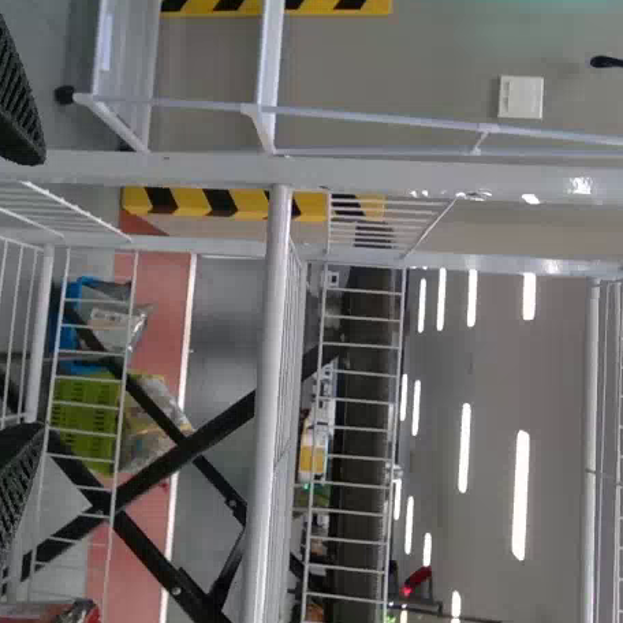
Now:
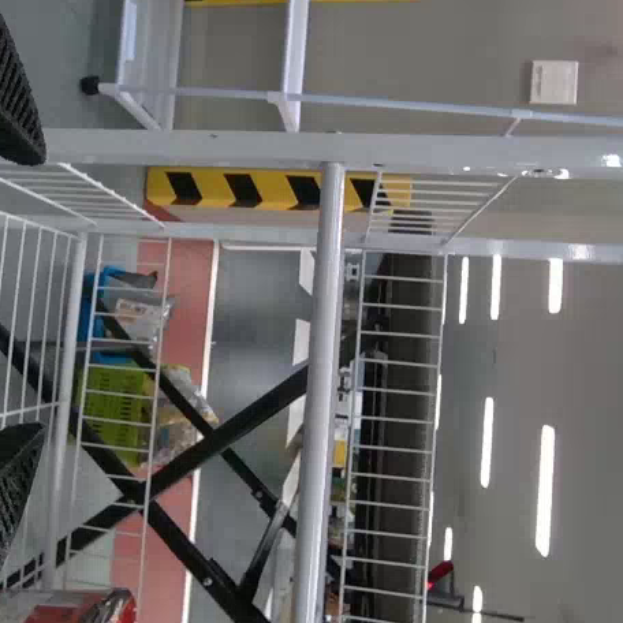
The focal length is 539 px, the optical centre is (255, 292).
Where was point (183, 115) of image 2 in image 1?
[160, 126]
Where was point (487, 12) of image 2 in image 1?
[456, 29]
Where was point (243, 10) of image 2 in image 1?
[220, 22]
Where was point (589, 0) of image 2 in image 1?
[553, 19]
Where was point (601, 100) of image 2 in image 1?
[566, 115]
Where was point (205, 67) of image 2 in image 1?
[182, 78]
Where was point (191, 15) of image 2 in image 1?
[168, 26]
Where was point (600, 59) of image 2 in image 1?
[564, 76]
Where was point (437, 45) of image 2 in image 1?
[409, 60]
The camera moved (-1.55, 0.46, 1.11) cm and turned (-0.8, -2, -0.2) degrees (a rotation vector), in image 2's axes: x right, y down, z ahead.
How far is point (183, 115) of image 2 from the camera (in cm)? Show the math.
Same point in image 1: (160, 126)
Lens distortion: small
Without the rotation = (160, 126) rotated by (0.8, 2, 0.2) degrees = (180, 118)
Parallax in x = 180 - 183 = -3 px, too small to triangulate
Depth ~ 167.4 cm
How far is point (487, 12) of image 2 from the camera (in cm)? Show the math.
Same point in image 1: (456, 29)
Lens distortion: small
Without the rotation = (456, 29) rotated by (0.8, 2, 0.2) degrees = (480, 17)
Parallax in x = 480 - 487 = -7 px, too small to triangulate
Depth ~ 152.2 cm
